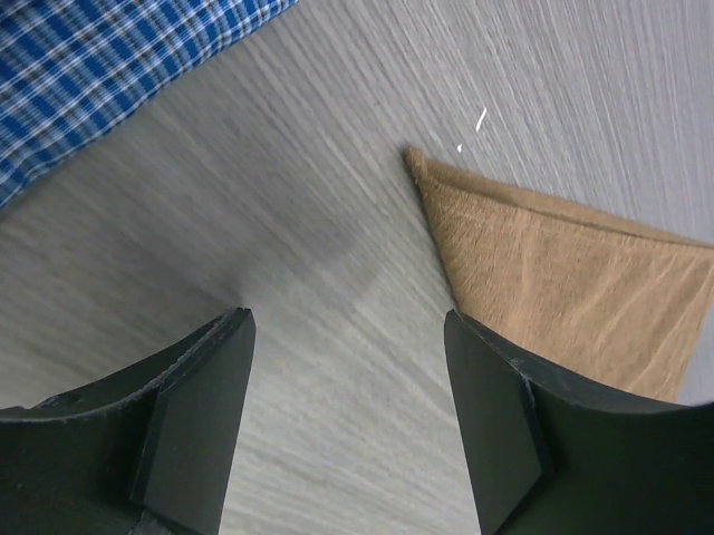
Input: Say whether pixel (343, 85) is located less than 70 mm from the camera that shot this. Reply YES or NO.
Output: NO.
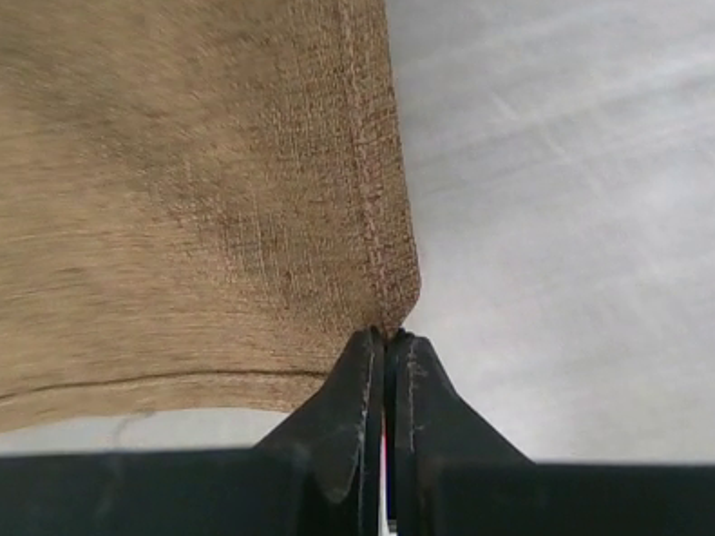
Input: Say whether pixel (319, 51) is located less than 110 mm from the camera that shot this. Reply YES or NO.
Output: NO.
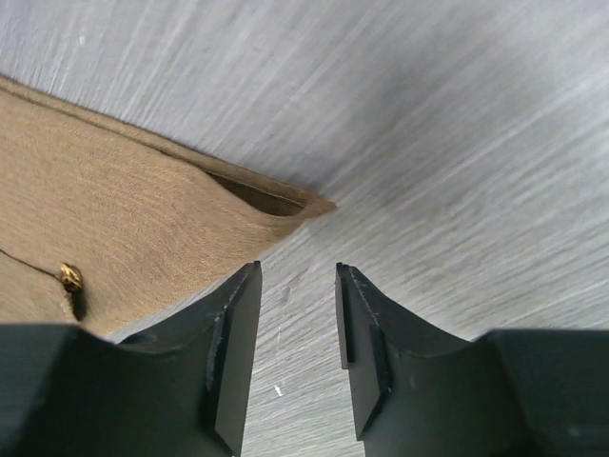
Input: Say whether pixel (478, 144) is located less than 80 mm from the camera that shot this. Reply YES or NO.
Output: NO.
